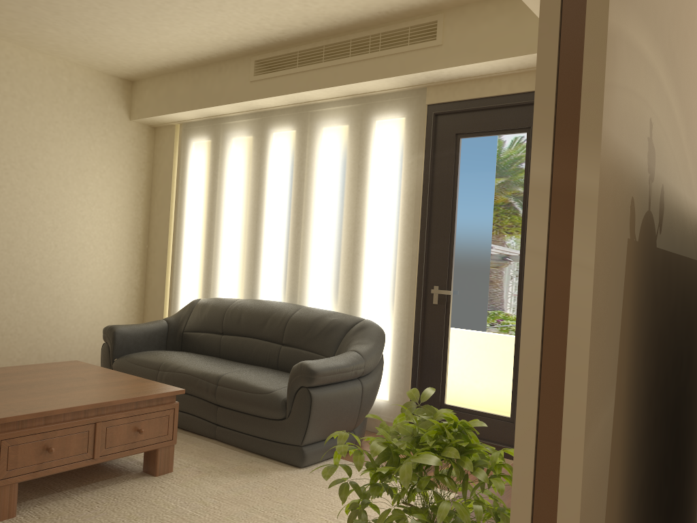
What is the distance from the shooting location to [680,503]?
1.78 meters

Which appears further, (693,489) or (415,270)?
(415,270)

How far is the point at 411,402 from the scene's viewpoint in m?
1.48

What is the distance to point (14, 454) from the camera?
109 inches

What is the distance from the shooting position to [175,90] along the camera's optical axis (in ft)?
18.9

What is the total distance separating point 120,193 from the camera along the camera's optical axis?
6.13 m

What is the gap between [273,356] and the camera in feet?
15.1

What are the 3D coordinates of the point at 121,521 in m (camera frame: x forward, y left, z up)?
(2.80, 1.05, -1.21)

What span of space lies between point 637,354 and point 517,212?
2934 mm

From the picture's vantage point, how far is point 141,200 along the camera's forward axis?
6.33 metres

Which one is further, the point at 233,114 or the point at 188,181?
the point at 188,181

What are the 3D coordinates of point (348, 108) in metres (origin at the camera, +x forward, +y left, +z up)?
(4.85, 0.00, 1.23)

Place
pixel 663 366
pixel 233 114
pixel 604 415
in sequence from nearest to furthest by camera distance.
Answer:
pixel 604 415
pixel 663 366
pixel 233 114

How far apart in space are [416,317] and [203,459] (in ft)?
5.75

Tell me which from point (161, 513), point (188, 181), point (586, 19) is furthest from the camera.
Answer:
point (188, 181)

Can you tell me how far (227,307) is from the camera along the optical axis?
507 cm

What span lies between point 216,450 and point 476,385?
5.90 ft

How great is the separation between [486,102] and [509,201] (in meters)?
0.71

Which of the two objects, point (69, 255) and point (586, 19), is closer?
point (586, 19)

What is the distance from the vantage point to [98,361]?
6.02m

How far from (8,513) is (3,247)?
3.16 metres

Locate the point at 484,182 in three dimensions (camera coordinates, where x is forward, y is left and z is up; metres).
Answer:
(4.20, -0.94, 0.55)

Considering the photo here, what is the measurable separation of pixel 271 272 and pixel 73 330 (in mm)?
2109
